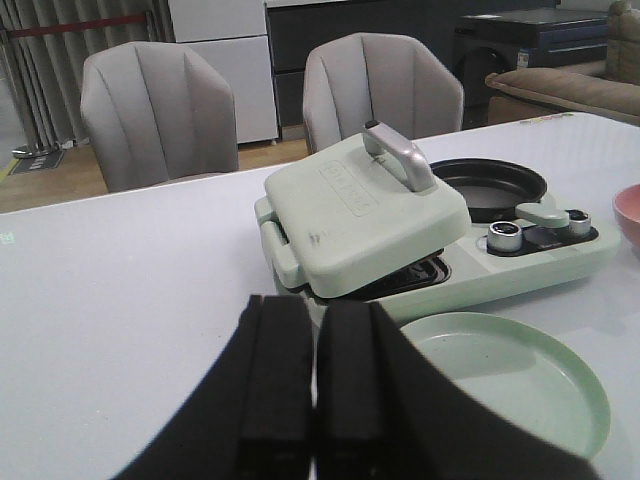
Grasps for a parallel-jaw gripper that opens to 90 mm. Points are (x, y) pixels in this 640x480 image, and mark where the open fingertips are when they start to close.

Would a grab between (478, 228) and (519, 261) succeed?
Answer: Yes

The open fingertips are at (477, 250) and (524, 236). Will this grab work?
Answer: No

